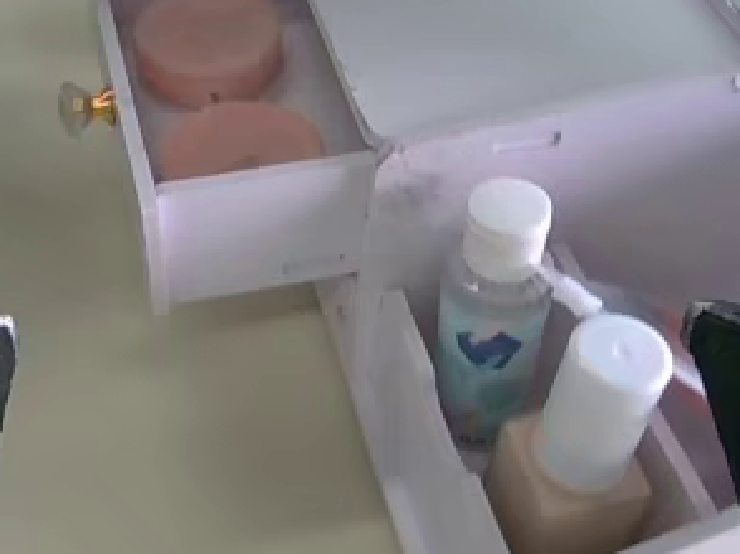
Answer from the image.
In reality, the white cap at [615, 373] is 23mm wide.
